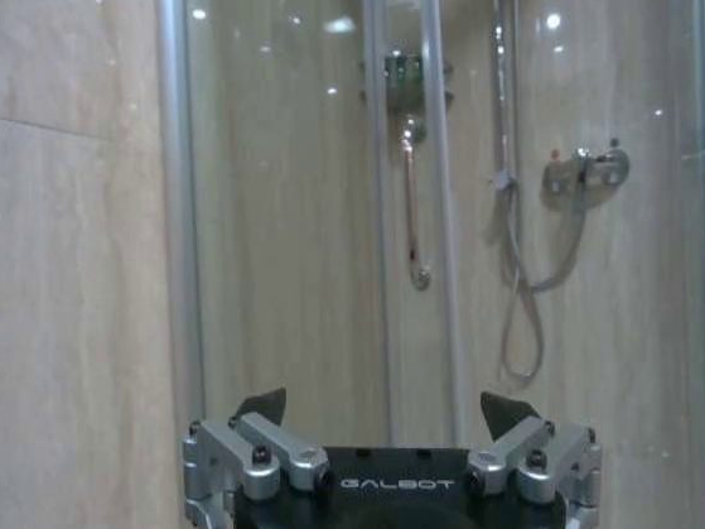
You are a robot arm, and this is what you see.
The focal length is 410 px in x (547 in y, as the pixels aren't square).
**Question:** What's the spatial distance between the point at (x=624, y=254) and the point at (x=453, y=157), in millimetres? Return JSON.
**Answer:** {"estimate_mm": 524}

**Question:** the depth at the point at (x=453, y=157), in millimetres? Return JSON.
**Answer:** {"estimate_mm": 1315}

**Question:** Please verify whether the lens is less than 500 mm from the point at (x=642, y=520). Return JSON.
**Answer:** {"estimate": false}

**Question:** Which is closest to the camera between the point at (x=37, y=338) and the point at (x=556, y=268)? Return JSON.
**Answer:** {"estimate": "point at (x=37, y=338)"}

**Question:** Please tell me the depth of the point at (x=608, y=265) as seen from the camera. Measure in millimetres. Return JSON.
**Answer:** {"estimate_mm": 1102}

**Question:** Which one is farther, camera-wise: the point at (x=501, y=336) or the point at (x=624, y=254)? Return JSON.
**Answer:** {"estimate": "point at (x=501, y=336)"}

**Question:** Tell me how far it is between the point at (x=556, y=268) and the point at (x=642, y=520). Measure in millimetres. Return JSON.
**Answer:** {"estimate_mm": 542}

